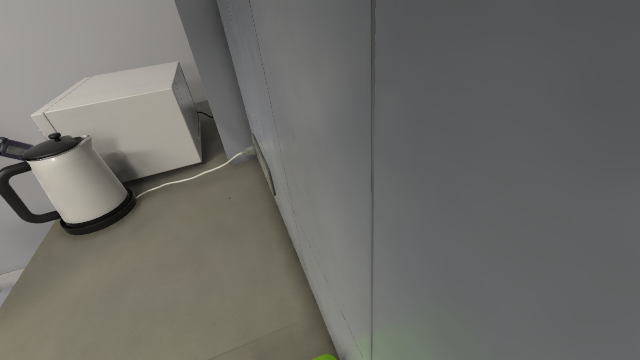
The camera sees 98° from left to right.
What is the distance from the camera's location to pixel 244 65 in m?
0.512

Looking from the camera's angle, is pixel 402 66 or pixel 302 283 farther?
pixel 302 283

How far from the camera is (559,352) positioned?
0.060 meters

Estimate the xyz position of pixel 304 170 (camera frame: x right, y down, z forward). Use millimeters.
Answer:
(-15, -9, 265)

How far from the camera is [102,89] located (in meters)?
0.884

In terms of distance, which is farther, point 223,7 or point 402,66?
point 223,7

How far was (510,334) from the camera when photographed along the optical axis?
72mm

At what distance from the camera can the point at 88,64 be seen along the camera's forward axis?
132.5cm

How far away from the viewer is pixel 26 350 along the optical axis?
0.487 meters

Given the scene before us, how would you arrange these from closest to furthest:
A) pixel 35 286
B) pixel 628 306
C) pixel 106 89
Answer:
pixel 628 306, pixel 35 286, pixel 106 89

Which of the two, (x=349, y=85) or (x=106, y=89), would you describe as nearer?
(x=349, y=85)

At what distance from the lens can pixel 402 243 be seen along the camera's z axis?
0.379 ft

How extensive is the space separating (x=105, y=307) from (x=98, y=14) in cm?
134.7

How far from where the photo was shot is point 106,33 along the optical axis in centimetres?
129.2

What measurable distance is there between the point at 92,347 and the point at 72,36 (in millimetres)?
1415

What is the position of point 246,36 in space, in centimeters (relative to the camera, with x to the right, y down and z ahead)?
(-10.0, -19.4, 37.8)

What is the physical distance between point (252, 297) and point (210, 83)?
59.9cm

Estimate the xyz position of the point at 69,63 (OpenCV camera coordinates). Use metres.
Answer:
(-1.168, -0.543, 1.299)

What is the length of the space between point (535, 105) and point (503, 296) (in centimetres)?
4.8

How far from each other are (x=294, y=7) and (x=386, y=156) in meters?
0.110

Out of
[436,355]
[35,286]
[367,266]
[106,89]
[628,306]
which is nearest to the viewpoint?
[628,306]

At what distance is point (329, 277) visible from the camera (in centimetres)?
30.4

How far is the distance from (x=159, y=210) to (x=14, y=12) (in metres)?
1.192
